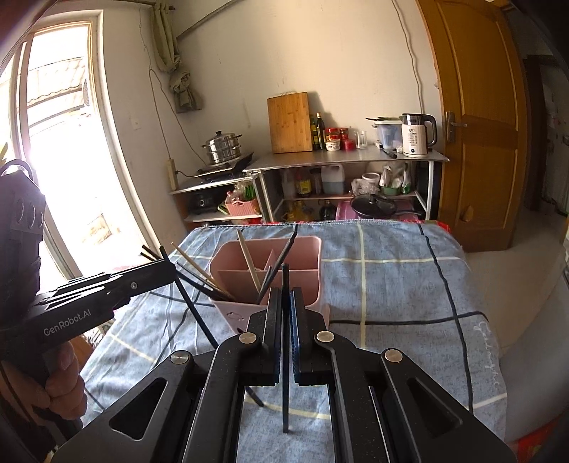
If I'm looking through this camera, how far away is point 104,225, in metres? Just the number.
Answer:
3.071
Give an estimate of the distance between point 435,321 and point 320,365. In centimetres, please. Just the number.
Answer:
31.4
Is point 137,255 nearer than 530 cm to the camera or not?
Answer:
yes
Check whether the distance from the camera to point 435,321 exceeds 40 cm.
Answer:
no
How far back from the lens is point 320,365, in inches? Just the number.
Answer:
2.7
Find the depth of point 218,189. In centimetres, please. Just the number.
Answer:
152.9
